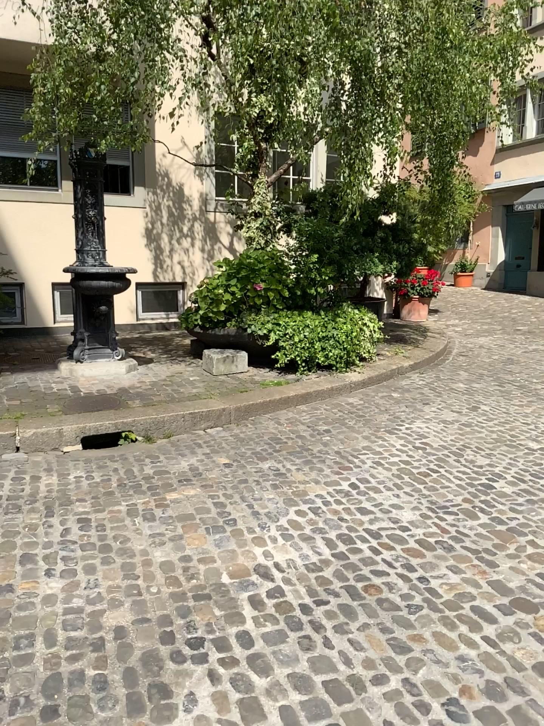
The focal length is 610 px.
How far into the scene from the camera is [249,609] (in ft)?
7.59

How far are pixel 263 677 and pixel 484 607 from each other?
3.11 ft

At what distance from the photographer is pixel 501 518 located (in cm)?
313

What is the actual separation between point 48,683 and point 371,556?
142 centimetres

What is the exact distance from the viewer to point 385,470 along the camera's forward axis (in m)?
3.78

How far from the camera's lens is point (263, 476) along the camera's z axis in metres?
3.65

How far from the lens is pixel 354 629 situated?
2.21 metres

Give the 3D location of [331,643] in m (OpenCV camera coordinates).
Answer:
(0.21, 0.99, 2.13)

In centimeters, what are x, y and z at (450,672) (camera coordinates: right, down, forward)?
(59, 103, 200)

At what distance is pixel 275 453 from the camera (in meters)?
4.09

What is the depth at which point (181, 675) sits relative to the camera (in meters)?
1.96

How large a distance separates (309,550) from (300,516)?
13.9 inches

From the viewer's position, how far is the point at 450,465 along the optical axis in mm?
3914

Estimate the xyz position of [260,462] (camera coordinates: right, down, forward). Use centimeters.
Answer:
(-8, 65, 391)

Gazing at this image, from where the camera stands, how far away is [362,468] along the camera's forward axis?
383 cm
